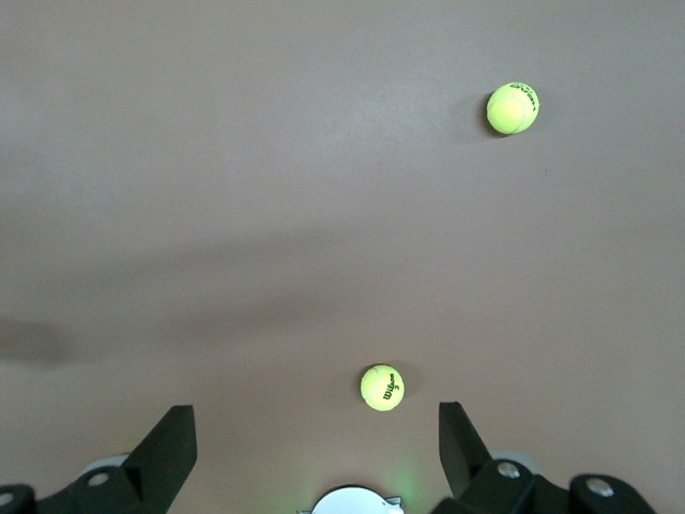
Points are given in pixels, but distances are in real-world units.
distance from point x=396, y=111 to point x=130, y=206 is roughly 16.4 inches
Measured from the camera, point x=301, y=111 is 23.2 inches away.
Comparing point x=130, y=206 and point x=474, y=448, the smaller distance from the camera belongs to point x=474, y=448.
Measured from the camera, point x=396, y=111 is 23.4 inches away.
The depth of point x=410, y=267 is 25.5 inches.
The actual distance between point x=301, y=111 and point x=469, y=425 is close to 21.2 inches.
